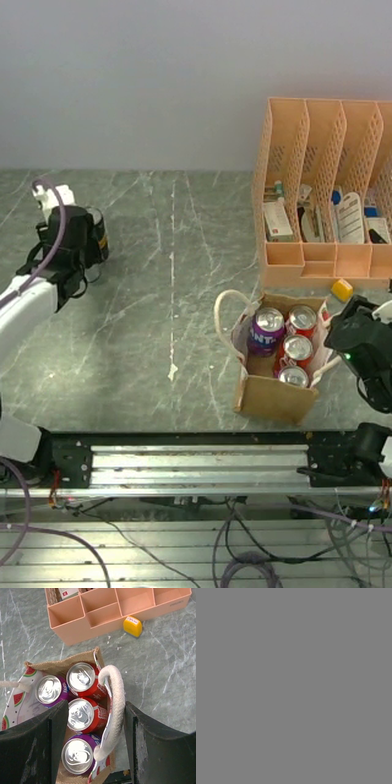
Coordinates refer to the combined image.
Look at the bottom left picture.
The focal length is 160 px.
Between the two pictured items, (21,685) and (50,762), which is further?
(21,685)

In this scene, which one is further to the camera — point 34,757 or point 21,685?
point 21,685

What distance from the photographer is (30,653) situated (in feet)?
1.539

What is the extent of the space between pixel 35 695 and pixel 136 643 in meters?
0.265

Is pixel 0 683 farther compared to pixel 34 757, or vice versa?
pixel 0 683

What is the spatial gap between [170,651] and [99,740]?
0.861 ft

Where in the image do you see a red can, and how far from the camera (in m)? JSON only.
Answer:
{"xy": [81, 715], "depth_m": 0.272}

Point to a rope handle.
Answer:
[115,706]

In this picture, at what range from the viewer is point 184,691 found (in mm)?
349

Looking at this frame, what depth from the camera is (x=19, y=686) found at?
0.909 feet

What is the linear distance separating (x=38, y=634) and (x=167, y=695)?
1.296 feet

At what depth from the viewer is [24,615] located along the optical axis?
507 mm

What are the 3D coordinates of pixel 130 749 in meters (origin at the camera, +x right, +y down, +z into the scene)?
(0.023, 0.044, 0.110)

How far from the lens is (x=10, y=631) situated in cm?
50.5

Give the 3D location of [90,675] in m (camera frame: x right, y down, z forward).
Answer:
(-0.014, -0.018, 0.283)

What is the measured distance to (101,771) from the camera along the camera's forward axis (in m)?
0.273

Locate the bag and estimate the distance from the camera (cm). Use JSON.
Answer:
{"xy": [59, 663], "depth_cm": 27.2}

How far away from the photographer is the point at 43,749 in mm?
90

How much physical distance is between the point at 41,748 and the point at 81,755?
0.184 meters

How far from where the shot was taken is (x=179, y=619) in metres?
0.387
